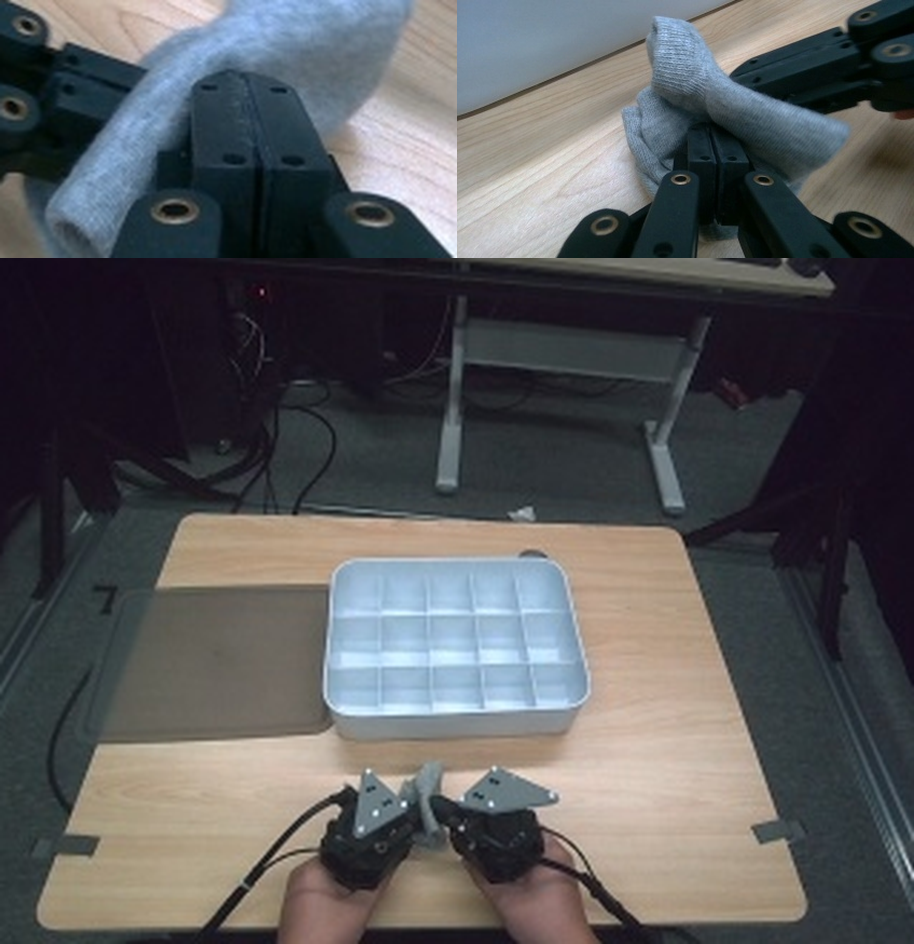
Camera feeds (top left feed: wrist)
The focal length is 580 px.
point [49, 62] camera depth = 12 centimetres
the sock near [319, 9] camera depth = 9 centimetres
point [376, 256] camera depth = 6 centimetres
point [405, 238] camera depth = 7 centimetres
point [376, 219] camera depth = 7 centimetres
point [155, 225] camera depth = 7 centimetres
